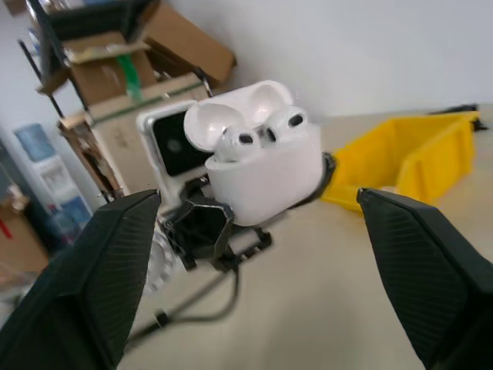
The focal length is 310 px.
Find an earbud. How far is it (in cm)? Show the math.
Position in the image: (286, 123)
Opposite edges: (264, 132), (306, 115)
Span in pixels = √((306 − 264)² + (132 − 115)²) = 45 px
Actual span ≈ 2.2 cm
Distance from the camera = focal length × actual span ÷ span in pixels = 310 × 2.2 ÷ 45 = 15.2 cm
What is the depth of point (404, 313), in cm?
7.7
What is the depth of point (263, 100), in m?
0.172
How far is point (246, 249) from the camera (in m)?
0.182
